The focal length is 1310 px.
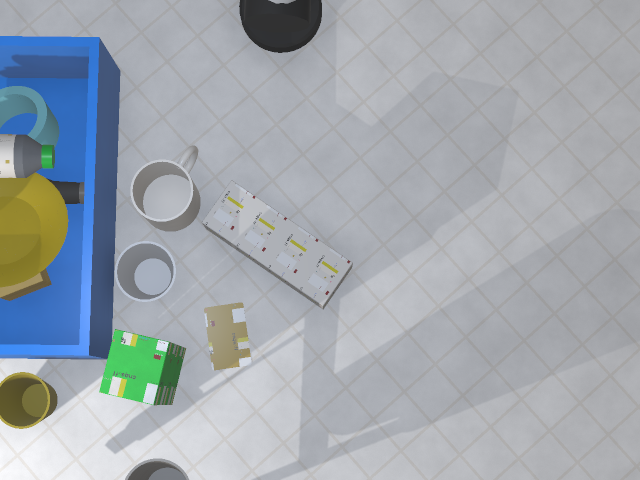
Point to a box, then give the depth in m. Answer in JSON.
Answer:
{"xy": [142, 368], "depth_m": 1.577}

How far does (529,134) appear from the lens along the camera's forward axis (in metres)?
1.806

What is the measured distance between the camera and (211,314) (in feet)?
5.829

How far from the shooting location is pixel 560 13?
182.7 centimetres

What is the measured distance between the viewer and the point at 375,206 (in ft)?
5.888

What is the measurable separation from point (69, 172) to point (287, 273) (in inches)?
13.48

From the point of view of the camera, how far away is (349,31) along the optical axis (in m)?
1.825

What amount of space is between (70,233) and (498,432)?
64.0 cm

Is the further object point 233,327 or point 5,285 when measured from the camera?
point 233,327

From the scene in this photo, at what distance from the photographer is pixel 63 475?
5.748ft

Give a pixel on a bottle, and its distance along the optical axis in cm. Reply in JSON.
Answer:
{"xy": [23, 156], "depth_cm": 163.3}

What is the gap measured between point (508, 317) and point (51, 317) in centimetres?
61.9

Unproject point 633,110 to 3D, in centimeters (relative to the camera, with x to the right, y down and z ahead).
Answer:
(43.3, -17.9, 180.9)

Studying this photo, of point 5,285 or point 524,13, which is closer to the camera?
point 5,285

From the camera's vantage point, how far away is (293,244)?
1.717m

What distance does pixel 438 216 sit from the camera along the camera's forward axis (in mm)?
1793

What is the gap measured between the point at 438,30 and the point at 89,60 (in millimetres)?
493

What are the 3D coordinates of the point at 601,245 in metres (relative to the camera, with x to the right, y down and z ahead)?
(0.384, 0.007, 1.787)
